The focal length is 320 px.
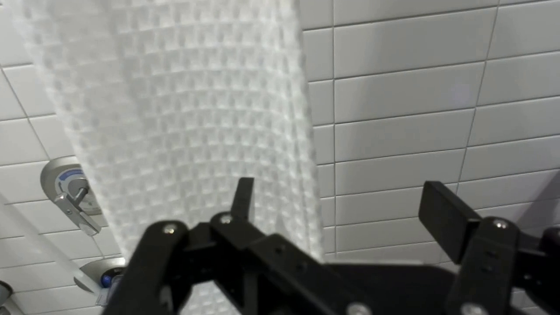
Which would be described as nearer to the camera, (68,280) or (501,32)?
(501,32)

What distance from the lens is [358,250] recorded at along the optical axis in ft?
2.29

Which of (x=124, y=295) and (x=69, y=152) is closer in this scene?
(x=124, y=295)

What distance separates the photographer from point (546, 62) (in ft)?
1.59

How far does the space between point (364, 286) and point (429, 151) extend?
53.8 cm

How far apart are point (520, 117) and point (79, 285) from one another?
91.0 cm

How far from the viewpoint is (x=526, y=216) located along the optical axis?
0.65 m

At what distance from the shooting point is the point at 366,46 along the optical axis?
0.46m

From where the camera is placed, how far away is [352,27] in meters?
0.45

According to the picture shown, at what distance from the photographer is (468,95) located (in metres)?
0.51

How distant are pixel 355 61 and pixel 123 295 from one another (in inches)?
18.09

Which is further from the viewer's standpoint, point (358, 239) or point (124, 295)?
point (358, 239)

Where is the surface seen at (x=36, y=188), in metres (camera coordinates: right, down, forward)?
(-0.420, 0.053, 0.555)

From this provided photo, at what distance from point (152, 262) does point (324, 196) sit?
1.770ft

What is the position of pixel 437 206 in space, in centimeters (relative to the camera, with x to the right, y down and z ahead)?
(7.2, 2.2, 14.6)

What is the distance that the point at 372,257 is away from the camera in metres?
0.71

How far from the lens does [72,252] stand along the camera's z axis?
64.2 centimetres
